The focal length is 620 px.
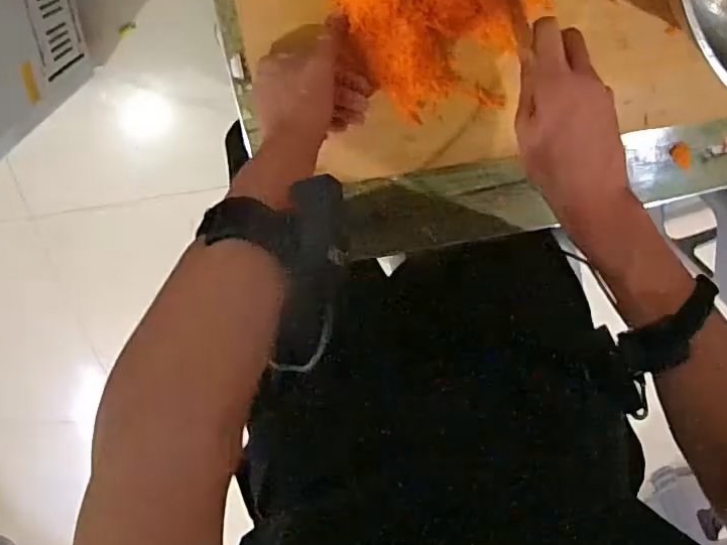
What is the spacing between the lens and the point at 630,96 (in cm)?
57.7

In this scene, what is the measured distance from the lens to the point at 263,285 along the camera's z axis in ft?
1.211

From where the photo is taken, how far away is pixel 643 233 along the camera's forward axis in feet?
1.364

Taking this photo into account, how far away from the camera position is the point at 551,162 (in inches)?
16.94

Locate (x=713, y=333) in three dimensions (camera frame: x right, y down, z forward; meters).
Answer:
(0.249, 0.056, 0.396)

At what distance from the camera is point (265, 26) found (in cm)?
51.6

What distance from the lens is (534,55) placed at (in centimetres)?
42.8

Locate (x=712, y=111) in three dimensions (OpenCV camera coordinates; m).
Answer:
(0.389, -0.160, 0.593)

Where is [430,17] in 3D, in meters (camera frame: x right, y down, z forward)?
(0.060, -0.222, 0.509)

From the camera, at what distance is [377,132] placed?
62.3 centimetres

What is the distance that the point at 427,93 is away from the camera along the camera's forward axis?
0.581 meters

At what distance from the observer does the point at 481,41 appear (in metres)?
0.527
